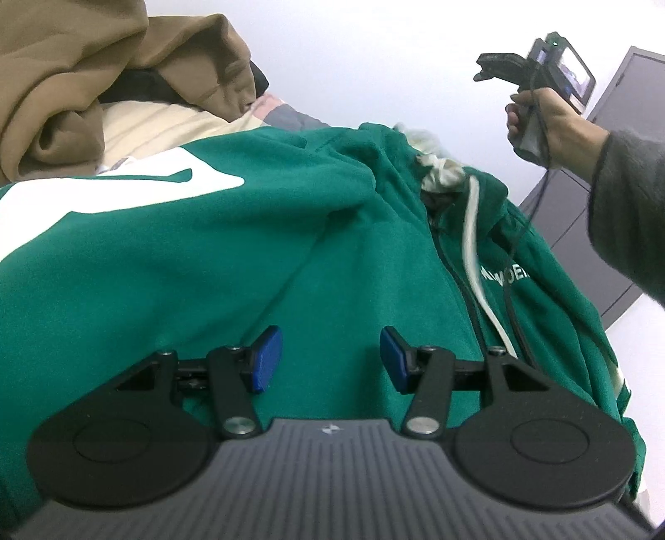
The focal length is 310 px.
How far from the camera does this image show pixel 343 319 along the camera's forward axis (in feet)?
0.59

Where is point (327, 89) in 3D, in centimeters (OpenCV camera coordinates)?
(-2.9, -80.8, 128.9)

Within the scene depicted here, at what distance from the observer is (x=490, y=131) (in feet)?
4.49

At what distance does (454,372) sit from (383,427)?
0.134 ft

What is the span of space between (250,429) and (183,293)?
78mm

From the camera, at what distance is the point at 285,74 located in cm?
124.0

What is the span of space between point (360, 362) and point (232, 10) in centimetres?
156.0

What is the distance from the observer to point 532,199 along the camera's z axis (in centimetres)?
154.6

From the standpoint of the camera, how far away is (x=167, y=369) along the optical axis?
3.24 inches

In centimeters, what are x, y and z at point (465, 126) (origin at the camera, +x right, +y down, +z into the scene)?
(67.3, -69.1, 137.1)

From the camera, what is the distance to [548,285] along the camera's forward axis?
13.45 inches

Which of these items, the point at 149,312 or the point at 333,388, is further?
the point at 333,388

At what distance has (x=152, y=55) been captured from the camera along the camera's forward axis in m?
0.25

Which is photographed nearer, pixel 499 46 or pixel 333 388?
pixel 333 388

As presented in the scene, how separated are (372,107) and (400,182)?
3.829 feet

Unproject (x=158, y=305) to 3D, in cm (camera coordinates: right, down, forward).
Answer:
(-6.9, 1.7, 10.7)

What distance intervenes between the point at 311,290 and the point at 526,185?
72.45 inches

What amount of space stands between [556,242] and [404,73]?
1.13m

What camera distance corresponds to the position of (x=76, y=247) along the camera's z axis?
0.08 meters

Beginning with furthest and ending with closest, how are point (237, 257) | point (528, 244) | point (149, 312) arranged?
1. point (528, 244)
2. point (237, 257)
3. point (149, 312)

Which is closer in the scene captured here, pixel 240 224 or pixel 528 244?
pixel 240 224

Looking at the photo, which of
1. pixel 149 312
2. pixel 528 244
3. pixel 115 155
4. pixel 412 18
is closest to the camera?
pixel 149 312

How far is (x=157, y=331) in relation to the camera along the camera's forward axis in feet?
0.34
